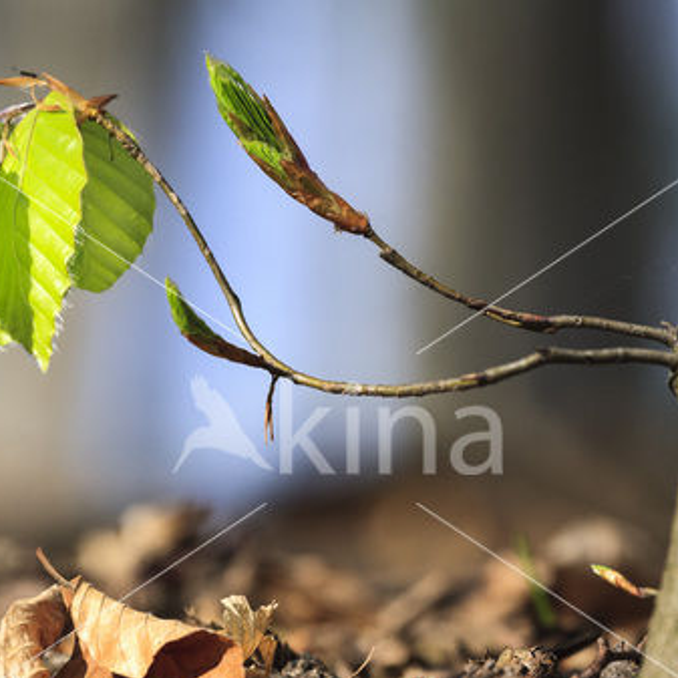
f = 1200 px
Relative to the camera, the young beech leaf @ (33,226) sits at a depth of 208 millimeters.
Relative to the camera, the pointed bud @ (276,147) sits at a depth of 195 millimeters.
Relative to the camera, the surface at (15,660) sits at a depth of 201 millimeters.
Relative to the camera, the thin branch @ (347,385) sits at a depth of 194 millimeters.
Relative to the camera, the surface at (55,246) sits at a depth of 207 millimeters.
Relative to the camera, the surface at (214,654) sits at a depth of 199 millimeters.
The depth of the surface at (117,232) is 225 millimeters.
